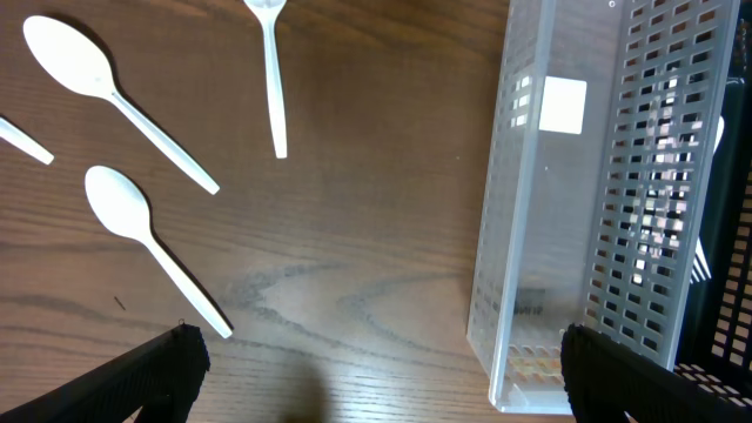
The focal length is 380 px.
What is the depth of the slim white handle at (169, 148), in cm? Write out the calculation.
Real size ≈ 10.4 cm
Edges: (113, 94), (216, 192)
Size in the image = √((216 − 113)² + (192 − 94)²) = 142 px
Depth = focal length × real size / size in the image = 380 × 10.4 / 142 = 27.8 cm
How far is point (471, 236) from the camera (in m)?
0.331
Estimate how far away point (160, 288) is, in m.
0.305
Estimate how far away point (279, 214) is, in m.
0.310
